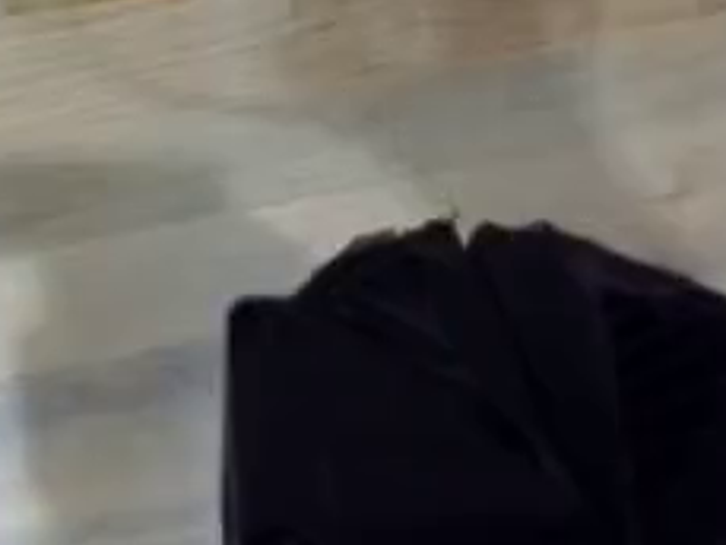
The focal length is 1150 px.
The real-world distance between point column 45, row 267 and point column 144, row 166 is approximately 5.5 centimetres.
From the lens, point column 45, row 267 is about 43.0 centimetres away.
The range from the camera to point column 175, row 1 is 44.5 centimetres.
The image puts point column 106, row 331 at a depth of 43.9 centimetres.
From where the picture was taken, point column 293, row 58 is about 46.1 centimetres away.
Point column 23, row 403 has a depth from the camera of 42.9 centimetres.
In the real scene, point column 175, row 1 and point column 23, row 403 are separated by 16.7 centimetres, point to point.
